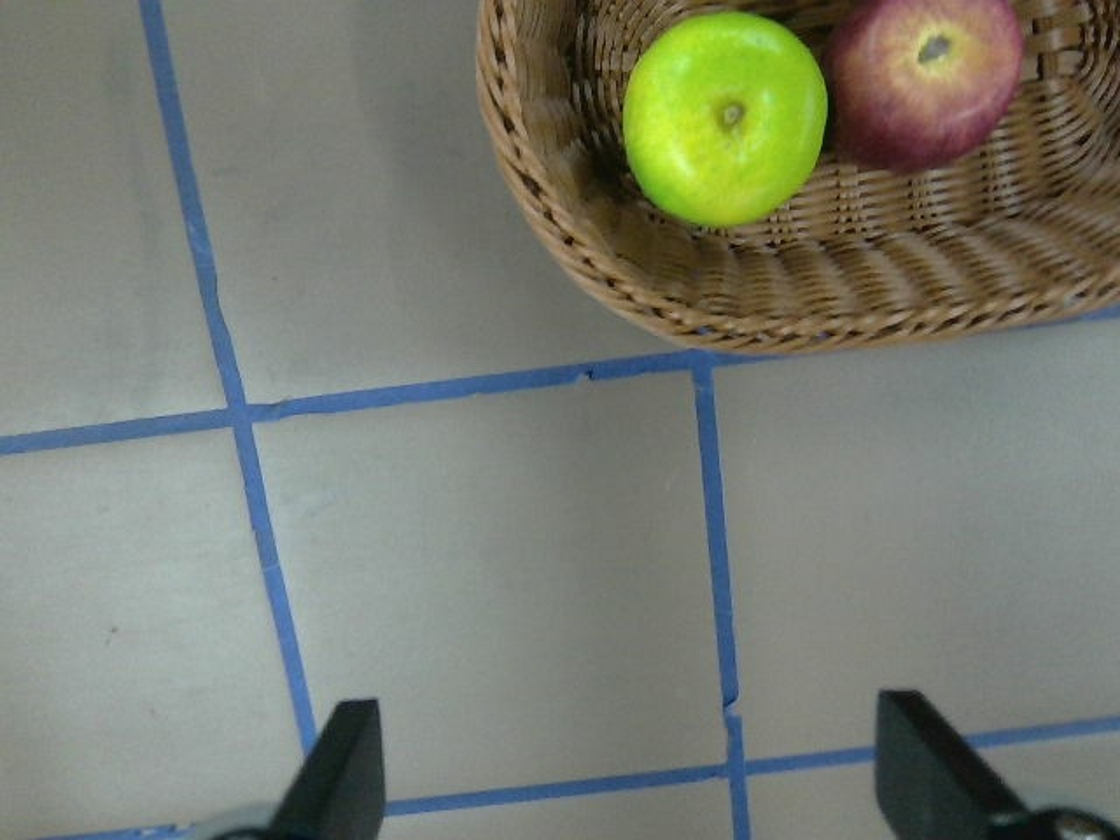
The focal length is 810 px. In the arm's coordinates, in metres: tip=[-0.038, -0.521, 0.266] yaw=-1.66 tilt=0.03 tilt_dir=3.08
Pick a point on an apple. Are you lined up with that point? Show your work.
Apple: pixel (725, 104)
Spot straight below the gripper: (587, 458)
Error right in the image ≈ 0.051 m
Error up in the image ≈ 0.154 m
Image right, in the arm's axes = (cos(yaw), sin(yaw)) = (cos(-1.66), sin(-1.66)) = (-0.089, -0.996)
Image up, in the arm's axes = (-sin(yaw), cos(yaw)) = (0.996, -0.089)
Move = error right × image right + error up × image up = 0.051 × (-0.089, -0.996) + 0.154 × (0.996, -0.089) = (0.149, -0.065) m
New position = tip + move = (-0.038, -0.521) + (0.149, -0.065) = (0.111, -0.586) m
Distance to move = √(0.149² + (-0.065)²) = 0.163 m
Lined up (within 0.02 m)? 0.163 ≥ 0.02, so no
